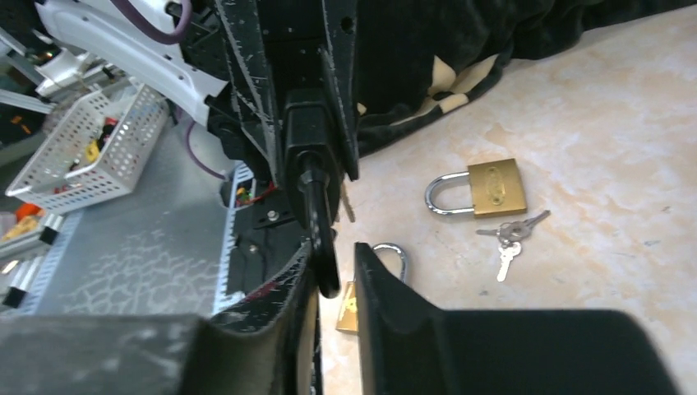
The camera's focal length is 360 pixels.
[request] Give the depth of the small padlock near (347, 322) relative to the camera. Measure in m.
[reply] roughly 0.345 meters
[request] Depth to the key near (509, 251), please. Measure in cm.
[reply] roughly 34.0 centimeters
